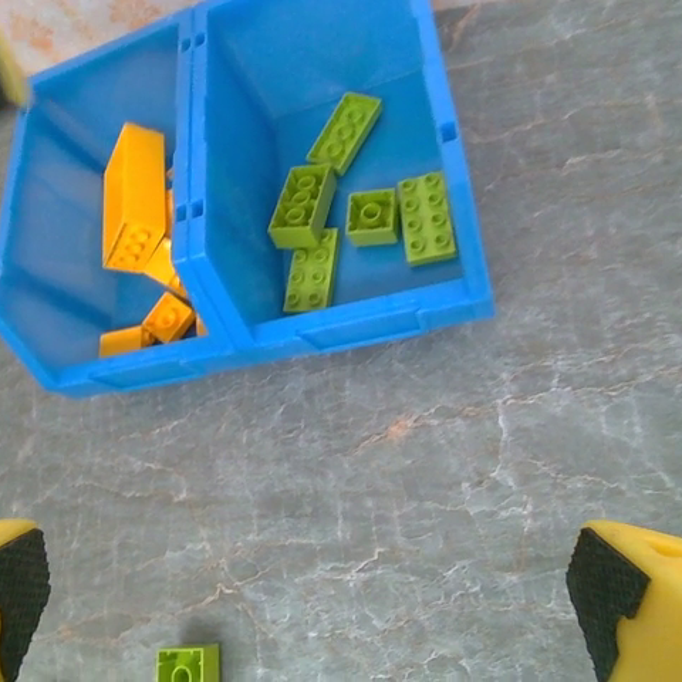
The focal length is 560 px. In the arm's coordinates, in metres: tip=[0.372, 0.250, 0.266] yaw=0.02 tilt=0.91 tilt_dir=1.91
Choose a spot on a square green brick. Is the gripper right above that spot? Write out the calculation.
Square green brick: at (371, 209)
Spot straight below the gripper: (476, 560)
Error right in the image: about -0.042 m
Error up in the image: about 0.225 m
Image right, in the arm's axes = (cos(yaw), sin(yaw)) = (cos(0.02), sin(0.02)) = (1.000, 0.020)
Image up, in the arm's axes = (-sin(yaw), cos(yaw)) = (-0.020, 1.000)
Move = error right * image right + error up * image up = -0.042 * (1.000, 0.020) + 0.225 * (-0.020, 1.000) = (-0.046, 0.224) m
Goal = tip + move = (0.372, 0.250) + (-0.046, 0.224) = (0.326, 0.474) m
Distance to move = sqrt((-0.046)^2 + 0.224^2) = 0.229 m
Lined up (within 0.02 m)? 0.229 >= 0.02, so no
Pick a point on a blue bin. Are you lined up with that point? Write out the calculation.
Blue bin: at (240, 78)
Spot straight below the gripper: (476, 560)
Error right in the image: about -0.121 m
Error up in the image: about 0.328 m
Image right, in the arm's axes = (cos(yaw), sin(yaw)) = (cos(0.02), sin(0.02)) = (1.000, 0.020)
Image up, in the arm's axes = (-sin(yaw), cos(yaw)) = (-0.020, 1.000)
Move = error right * image right + error up * image up = -0.121 * (1.000, 0.020) + 0.328 * (-0.020, 1.000) = (-0.128, 0.326) m
Goal = tip + move = (0.372, 0.250) + (-0.128, 0.326) = (0.244, 0.576) m
Distance to move = sqrt((-0.128)^2 + 0.326^2) = 0.350 m
Lined up (within 0.02 m)? 0.350 >= 0.02, so no
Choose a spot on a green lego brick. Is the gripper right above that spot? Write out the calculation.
Green lego brick: at (351, 121)
Spot straight below the gripper: (476, 560)
Error right in the image: about -0.054 m
Error up in the image: about 0.308 m
Image right, in the arm's axes = (cos(yaw), sin(yaw)) = (cos(0.02), sin(0.02)) = (1.000, 0.020)
Image up, in the arm's axes = (-sin(yaw), cos(yaw)) = (-0.020, 1.000)
Move = error right * image right + error up * image up = -0.054 * (1.000, 0.020) + 0.308 * (-0.020, 1.000) = (-0.060, 0.307) m
Goal = tip + move = (0.372, 0.250) + (-0.060, 0.307) = (0.312, 0.557) m
Distance to move = sqrt((-0.060)^2 + 0.307^2) = 0.313 m
Lined up (within 0.02 m)? 0.313 >= 0.02, so no
